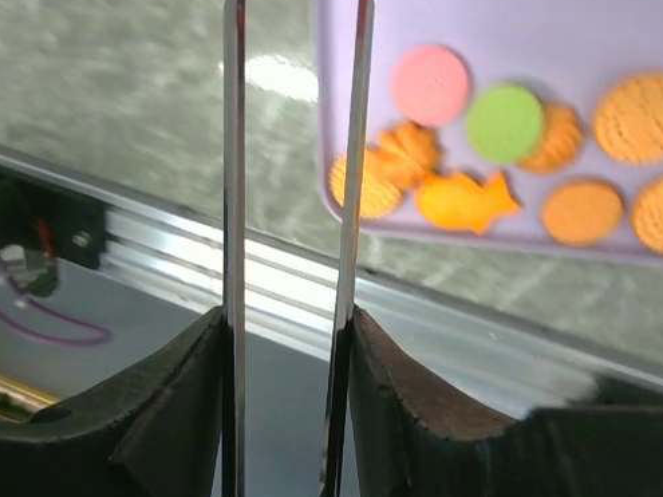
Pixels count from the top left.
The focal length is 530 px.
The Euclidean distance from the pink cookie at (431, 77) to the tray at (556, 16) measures 7.1 centimeters.
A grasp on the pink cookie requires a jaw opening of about 4.5 centimeters.
